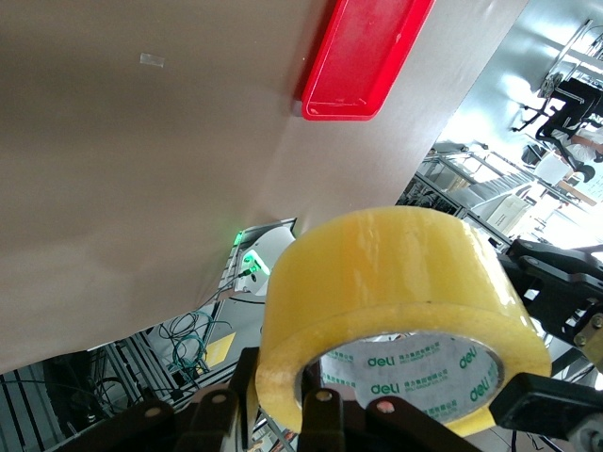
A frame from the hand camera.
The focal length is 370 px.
(1) Please identify which of the spot at pixel (320,45) and the spot at pixel (363,191) is nearest the camera.
Solution: spot at pixel (320,45)
(2) How much is the distance from the spot at pixel (363,191) to the spot at pixel (122,114) (cm)? Number only.
Solution: 83.2
(3) Looking at this photo, is the spot at pixel (362,249) farther from the camera than the spot at pixel (188,80)? Answer yes or no.
Solution: no
(4) Report the depth value at the spot at pixel (553,263). (Unit: cm) Number only.
Solution: 28.7
(5) How far are the spot at pixel (362,249) and the spot at pixel (553,263) from each other (cm)? Number only.
Solution: 24.6
(6) Is the spot at pixel (428,72) less than 50 centimeters out from the lens? Answer yes or no.
Solution: no
